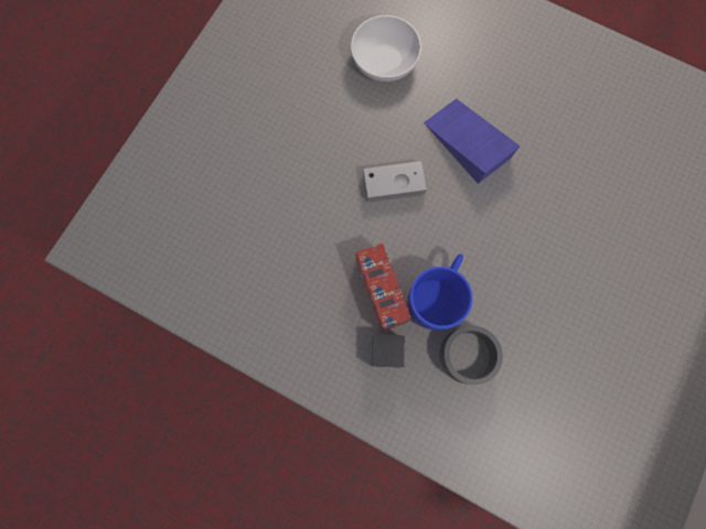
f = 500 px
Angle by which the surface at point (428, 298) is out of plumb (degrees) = 90
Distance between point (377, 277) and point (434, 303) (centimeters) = 12.3
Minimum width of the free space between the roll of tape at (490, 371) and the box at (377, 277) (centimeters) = 6.7
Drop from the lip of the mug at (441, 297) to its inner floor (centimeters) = 8.1
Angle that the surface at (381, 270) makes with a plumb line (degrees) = 90
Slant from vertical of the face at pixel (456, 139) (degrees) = 71
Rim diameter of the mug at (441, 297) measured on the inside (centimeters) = 8.9
